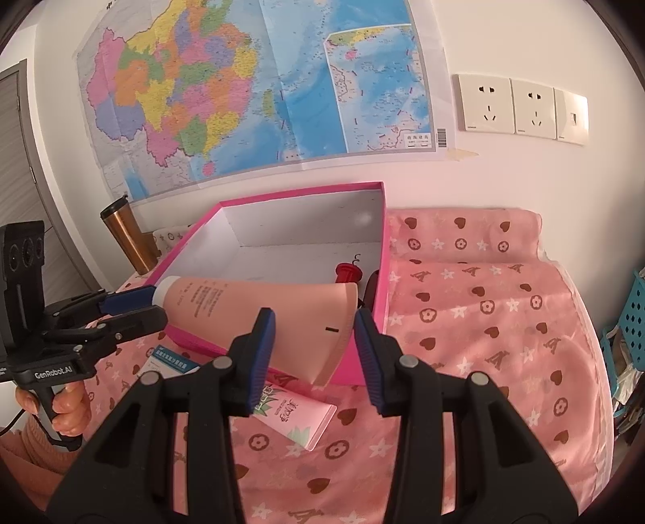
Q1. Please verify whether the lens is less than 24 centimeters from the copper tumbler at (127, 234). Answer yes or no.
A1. no

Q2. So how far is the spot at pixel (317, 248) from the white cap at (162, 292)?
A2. 28.2 centimeters

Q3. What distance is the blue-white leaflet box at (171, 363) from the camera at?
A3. 26.5 centimeters

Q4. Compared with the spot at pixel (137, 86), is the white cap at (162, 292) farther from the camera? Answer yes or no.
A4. no

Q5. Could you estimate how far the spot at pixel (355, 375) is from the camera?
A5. 20.6 centimeters

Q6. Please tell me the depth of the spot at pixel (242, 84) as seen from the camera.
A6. 32.2 centimeters

